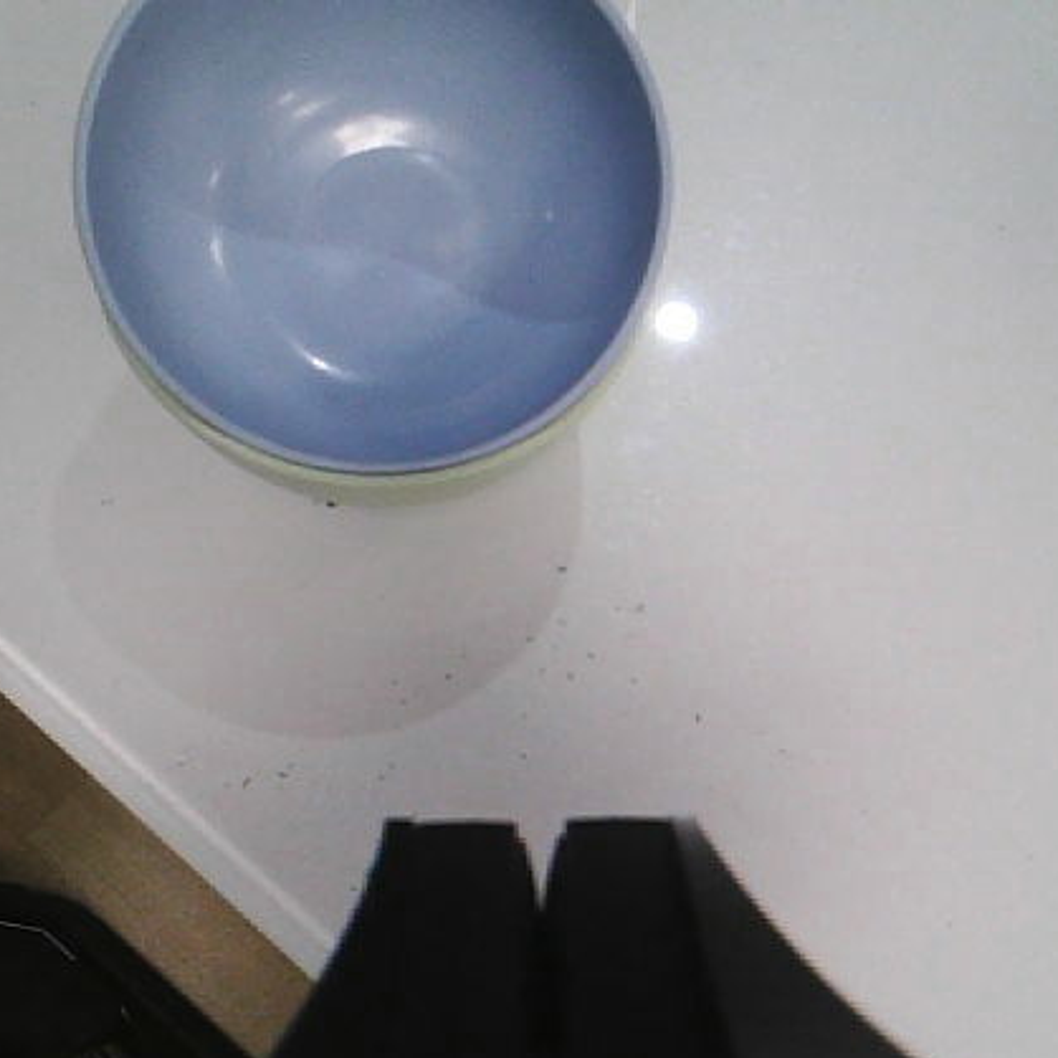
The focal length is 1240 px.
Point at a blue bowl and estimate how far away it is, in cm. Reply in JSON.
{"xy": [370, 221], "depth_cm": 34.0}
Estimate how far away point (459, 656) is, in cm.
32.5
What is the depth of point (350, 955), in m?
0.09
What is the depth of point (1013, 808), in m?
0.32
